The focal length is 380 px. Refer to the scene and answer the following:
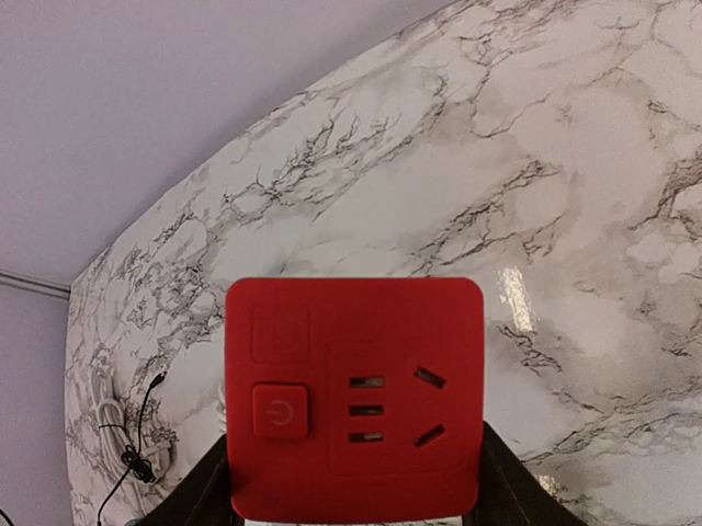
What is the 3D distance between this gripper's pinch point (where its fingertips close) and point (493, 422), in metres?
0.123

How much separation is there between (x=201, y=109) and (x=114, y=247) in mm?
349

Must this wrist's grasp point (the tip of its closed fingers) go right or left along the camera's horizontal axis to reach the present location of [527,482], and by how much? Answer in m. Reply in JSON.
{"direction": "right", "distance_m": 0.038}

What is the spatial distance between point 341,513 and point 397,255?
0.183 m

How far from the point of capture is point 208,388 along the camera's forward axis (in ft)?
1.074

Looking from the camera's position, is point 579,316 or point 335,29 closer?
point 579,316

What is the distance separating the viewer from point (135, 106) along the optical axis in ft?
1.145

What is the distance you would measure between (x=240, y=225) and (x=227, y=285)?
0.059 meters

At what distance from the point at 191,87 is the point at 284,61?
0.101m

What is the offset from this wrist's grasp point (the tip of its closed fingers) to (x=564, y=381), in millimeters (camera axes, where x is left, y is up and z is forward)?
(-112, -10, 70)

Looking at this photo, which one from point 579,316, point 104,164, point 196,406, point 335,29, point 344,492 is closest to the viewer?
point 344,492

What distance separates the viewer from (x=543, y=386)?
16.9cm

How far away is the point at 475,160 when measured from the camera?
224mm

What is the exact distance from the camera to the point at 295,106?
0.351 meters

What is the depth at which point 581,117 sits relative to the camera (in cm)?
18.5

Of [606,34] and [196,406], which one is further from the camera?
[196,406]

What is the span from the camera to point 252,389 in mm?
78

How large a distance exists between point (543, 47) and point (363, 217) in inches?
7.07

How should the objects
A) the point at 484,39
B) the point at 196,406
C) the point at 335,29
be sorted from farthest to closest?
the point at 196,406, the point at 335,29, the point at 484,39

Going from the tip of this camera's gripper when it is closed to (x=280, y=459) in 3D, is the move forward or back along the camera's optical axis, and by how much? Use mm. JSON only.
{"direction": "back", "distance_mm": 18}

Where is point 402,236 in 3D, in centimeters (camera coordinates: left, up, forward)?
(-3.9, 1.6, 24.4)

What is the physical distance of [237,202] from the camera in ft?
1.202

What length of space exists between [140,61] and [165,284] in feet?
0.838

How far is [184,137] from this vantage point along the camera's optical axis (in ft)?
1.349

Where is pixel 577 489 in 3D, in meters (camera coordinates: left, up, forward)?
(-0.119, -0.116, 0.142)

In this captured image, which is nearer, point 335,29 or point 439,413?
point 439,413

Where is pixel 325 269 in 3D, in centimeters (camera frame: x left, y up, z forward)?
(1.2, -0.6, 27.6)
